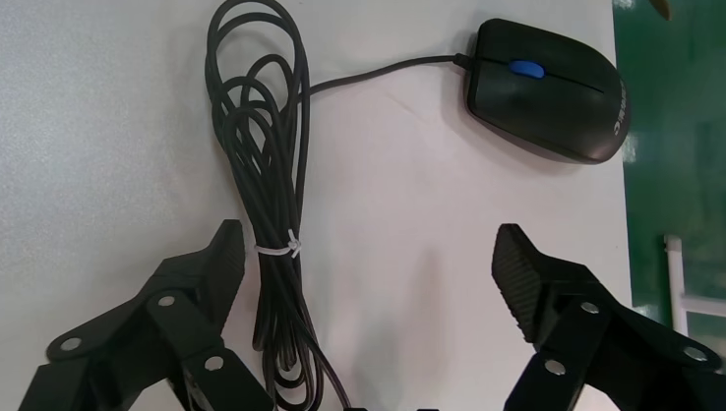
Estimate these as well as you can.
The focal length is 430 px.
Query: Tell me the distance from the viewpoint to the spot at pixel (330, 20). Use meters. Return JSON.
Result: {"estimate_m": 0.200}
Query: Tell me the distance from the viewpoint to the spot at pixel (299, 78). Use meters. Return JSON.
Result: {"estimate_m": 0.183}
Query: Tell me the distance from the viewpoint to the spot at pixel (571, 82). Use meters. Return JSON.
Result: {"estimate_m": 0.230}
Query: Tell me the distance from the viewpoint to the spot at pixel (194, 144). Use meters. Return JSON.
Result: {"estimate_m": 0.174}
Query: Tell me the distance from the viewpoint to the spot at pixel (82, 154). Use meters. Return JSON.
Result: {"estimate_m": 0.158}
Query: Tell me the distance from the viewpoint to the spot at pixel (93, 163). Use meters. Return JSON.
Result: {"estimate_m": 0.160}
